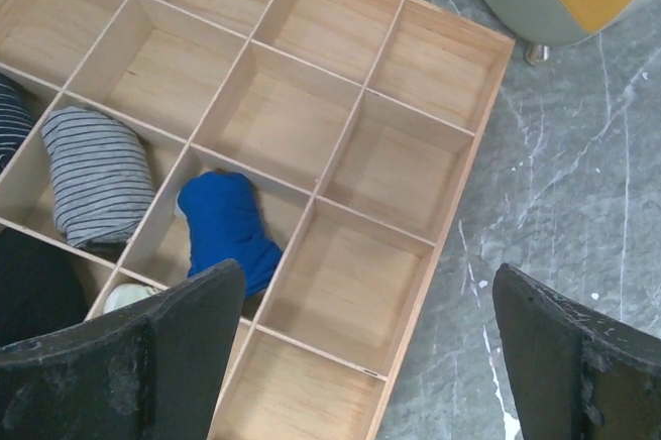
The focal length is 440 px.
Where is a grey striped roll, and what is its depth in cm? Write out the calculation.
Position in the image: (104, 194)
Endpoints: (91, 111), (110, 244)
Size in pixels = √((110 - 91)² + (244 - 111)²) = 134 px
True size ≈ 10.7 cm
Distance from the camera = focal length × true size / size in pixels = 440 × 10.7 / 134 = 35.1 cm
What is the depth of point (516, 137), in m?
0.449
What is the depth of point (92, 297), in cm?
35.1
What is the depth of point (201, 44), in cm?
41.4
